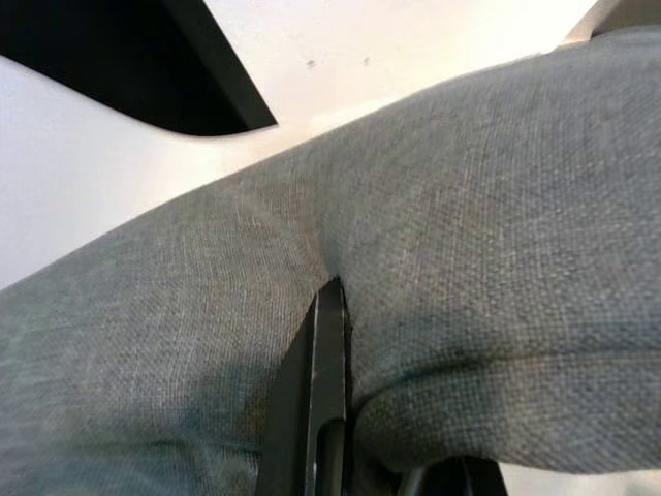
In camera coordinates, the surface at (105, 296) has a depth of 12 centimeters.
The surface at (534, 306) appears at a camera distance of 6 centimeters.
The distance between the lens and the surface at (255, 260) is 12 centimeters.
The surface at (213, 377) appears at a camera distance of 10 centimeters.
In camera coordinates, the surface at (599, 222) has a depth of 6 centimeters.
When the surface at (433, 422) and the surface at (274, 248) are compared by camera distance, the farther is the surface at (274, 248).
